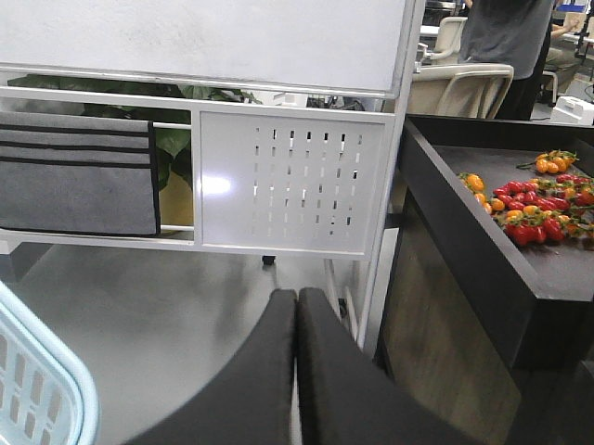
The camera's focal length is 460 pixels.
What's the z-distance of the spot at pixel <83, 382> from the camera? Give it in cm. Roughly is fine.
~27 cm

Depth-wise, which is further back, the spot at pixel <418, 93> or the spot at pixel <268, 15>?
the spot at pixel <418, 93>

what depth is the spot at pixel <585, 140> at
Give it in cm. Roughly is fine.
~113 cm

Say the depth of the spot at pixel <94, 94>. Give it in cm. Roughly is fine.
~99 cm

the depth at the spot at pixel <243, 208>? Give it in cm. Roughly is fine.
~112 cm

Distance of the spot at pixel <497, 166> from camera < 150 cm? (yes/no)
yes

